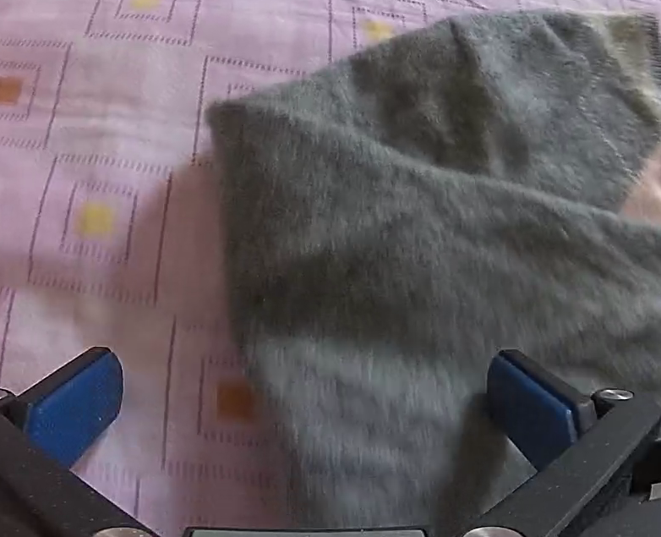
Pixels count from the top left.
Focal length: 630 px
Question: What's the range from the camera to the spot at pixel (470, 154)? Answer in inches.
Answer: 7.2in

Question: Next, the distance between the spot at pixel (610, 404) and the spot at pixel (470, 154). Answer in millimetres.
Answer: 102mm

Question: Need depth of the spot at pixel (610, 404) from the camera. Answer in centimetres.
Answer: 9.9cm

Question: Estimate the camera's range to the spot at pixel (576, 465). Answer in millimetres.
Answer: 79mm

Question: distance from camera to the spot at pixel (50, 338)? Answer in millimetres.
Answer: 153mm

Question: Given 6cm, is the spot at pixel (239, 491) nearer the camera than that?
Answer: no

